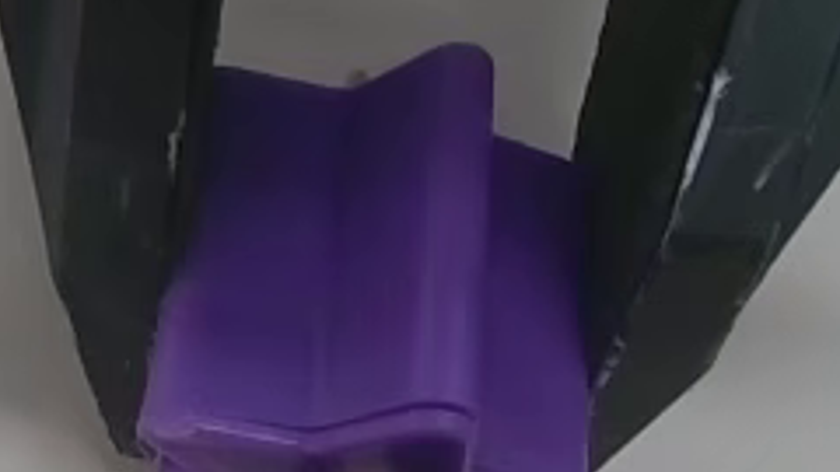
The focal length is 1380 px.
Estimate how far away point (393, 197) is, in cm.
9.2
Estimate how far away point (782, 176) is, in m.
0.085
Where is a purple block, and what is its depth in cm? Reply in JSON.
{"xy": [369, 330], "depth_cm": 8.9}
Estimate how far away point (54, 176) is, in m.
0.087
